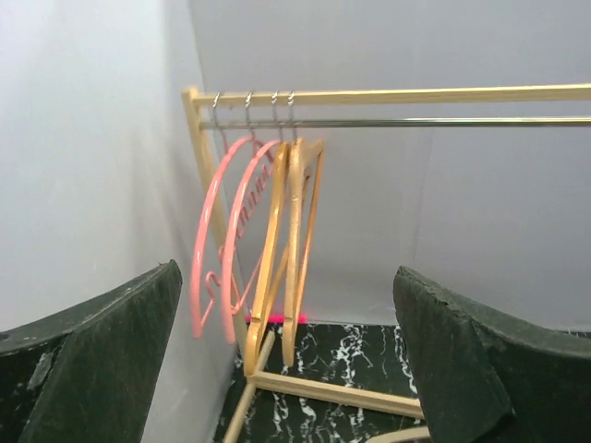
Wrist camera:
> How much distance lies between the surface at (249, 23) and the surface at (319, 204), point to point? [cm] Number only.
36.7
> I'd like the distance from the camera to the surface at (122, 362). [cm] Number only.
9.8
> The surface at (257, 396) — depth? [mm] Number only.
740
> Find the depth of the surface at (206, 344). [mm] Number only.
704
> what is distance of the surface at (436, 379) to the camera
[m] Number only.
0.102
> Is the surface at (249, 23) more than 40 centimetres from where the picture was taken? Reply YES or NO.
YES
